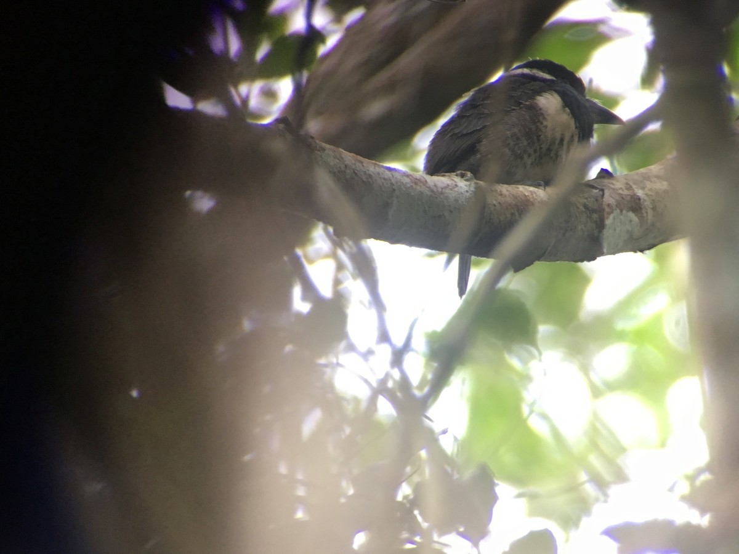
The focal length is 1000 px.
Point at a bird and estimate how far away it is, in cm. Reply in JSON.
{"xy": [516, 130], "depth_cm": 57.7}
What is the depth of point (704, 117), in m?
0.346
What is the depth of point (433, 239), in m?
0.428
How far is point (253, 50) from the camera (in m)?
0.364
